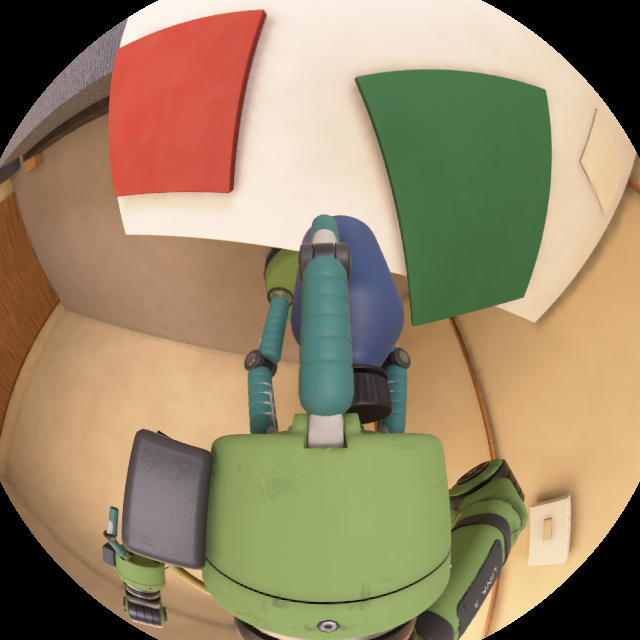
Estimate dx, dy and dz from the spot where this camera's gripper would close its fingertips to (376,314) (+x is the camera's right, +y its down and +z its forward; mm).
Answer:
(18, 16, -50)

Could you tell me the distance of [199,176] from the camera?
0.204m

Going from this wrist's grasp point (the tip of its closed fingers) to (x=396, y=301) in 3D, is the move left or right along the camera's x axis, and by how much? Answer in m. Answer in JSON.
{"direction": "right", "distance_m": 0.029}

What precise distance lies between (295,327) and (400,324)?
0.153 ft

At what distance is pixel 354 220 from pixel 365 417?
11.3 centimetres

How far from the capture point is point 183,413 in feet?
4.687

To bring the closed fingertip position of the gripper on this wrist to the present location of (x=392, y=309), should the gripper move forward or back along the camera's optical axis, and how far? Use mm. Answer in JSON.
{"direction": "back", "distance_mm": 46}

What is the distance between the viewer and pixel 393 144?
18.1 cm

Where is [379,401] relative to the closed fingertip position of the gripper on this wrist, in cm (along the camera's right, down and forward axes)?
(1.6, 4.5, -6.6)

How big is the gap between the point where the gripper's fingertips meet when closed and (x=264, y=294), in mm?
1286

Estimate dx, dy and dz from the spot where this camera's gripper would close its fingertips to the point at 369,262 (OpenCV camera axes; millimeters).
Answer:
(19, -8, -37)

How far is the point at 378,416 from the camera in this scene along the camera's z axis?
7.4 cm

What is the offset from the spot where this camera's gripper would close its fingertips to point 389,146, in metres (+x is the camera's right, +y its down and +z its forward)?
(0.076, -0.181, 0.052)

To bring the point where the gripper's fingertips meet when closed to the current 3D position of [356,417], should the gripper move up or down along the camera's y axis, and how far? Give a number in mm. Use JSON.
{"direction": "down", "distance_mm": 42}

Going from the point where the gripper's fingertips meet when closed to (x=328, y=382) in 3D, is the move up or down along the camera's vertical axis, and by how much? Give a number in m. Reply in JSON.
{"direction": "down", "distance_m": 0.032}

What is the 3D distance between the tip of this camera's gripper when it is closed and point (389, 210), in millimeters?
207

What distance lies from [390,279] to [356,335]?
0.035 meters

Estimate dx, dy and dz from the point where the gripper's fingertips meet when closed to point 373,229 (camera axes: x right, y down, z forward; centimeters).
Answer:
(7.3, -11.2, 15.5)

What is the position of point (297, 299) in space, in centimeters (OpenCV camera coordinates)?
(-1.0, -0.9, 9.4)

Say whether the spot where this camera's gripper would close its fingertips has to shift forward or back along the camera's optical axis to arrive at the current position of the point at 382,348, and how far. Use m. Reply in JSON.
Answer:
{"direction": "back", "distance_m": 0.048}
